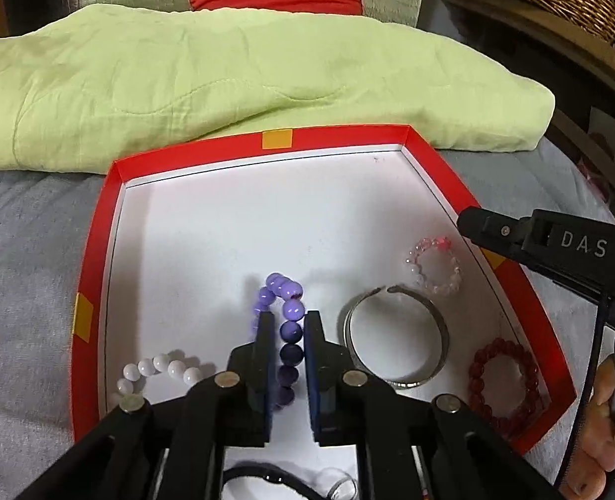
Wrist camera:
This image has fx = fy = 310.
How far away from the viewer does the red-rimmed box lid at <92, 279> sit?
The range from the camera to the red-rimmed box lid at <92, 279> is 149 mm.
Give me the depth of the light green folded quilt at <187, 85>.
From where the picture was taken, the light green folded quilt at <187, 85> is about 208 mm away.
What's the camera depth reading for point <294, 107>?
The scene depth at point <294, 107> is 249 mm.
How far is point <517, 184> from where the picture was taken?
The camera sees point <517, 184> at a depth of 296 mm.
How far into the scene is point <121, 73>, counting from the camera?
Point <121, 73> is at a depth of 189 mm.
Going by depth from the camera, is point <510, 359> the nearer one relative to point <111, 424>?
nope
